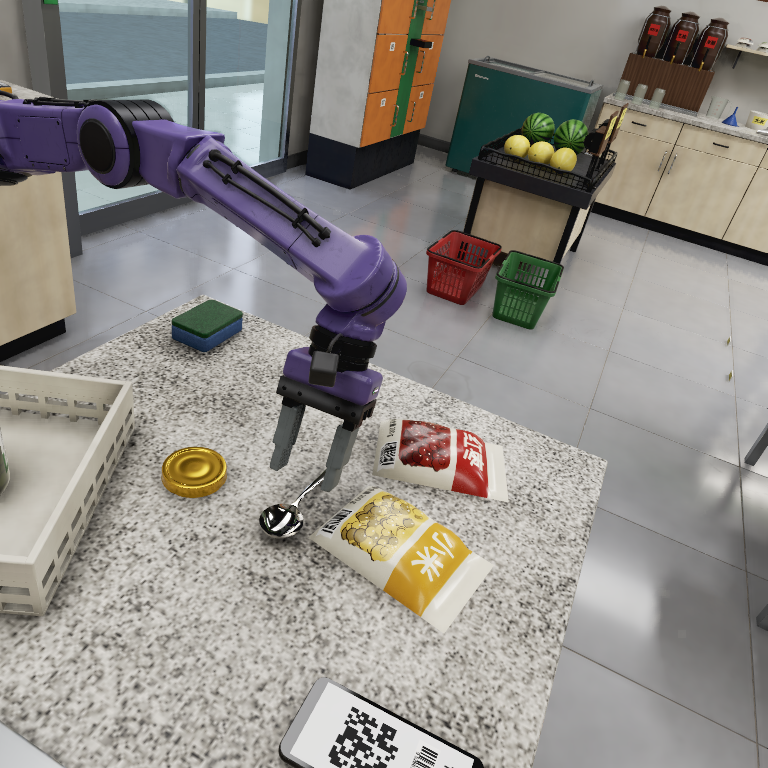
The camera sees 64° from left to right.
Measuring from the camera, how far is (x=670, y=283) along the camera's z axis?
4050mm

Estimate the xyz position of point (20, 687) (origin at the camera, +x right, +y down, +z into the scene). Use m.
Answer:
(-0.283, 0.236, 0.481)

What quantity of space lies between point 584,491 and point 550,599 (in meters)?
0.196

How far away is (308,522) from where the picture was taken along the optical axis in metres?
0.673

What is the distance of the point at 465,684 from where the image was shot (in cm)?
55.0

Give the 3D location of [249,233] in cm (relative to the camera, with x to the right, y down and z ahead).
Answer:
(-14.5, -16.2, 66.6)

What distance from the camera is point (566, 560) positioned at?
695 mm

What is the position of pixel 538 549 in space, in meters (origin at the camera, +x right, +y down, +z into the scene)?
(0.175, 0.187, 0.701)

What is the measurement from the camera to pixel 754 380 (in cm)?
309.2

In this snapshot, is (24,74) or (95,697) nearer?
(95,697)

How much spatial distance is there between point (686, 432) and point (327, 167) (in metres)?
3.070

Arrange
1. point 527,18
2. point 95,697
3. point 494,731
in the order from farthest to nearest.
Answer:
point 527,18 > point 494,731 > point 95,697

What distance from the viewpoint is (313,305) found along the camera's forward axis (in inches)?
114.52

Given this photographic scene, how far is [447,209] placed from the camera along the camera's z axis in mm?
4500

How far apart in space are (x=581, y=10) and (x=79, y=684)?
5.862 metres

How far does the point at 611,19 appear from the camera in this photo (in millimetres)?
4947

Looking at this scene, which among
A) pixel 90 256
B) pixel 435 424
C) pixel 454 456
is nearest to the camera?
pixel 454 456

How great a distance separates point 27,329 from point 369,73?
2880 millimetres

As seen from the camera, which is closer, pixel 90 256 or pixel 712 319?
pixel 90 256

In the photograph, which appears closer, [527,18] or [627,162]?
[627,162]

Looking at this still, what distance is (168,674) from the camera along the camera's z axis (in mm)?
510

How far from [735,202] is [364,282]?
498.4 centimetres

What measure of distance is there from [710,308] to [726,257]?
1.259 m
